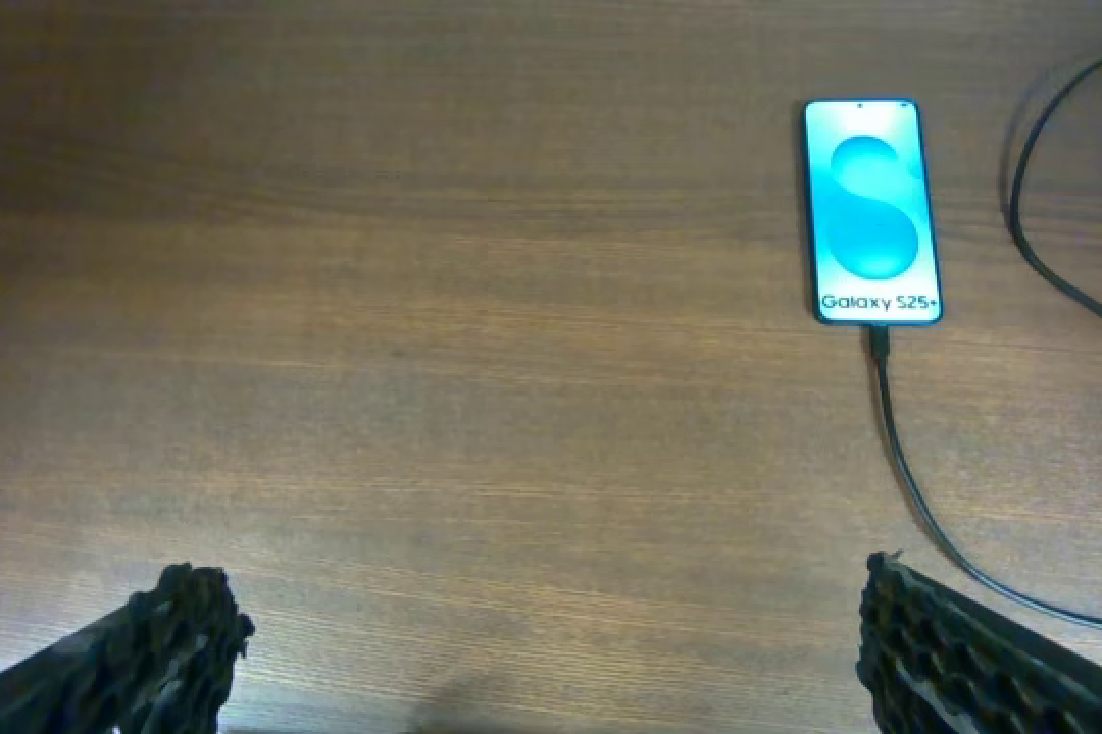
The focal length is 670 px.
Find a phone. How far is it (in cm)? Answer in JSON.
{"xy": [876, 286], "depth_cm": 40.5}
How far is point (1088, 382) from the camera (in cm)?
39.1
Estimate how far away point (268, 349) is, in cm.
42.4
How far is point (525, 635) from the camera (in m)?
0.37
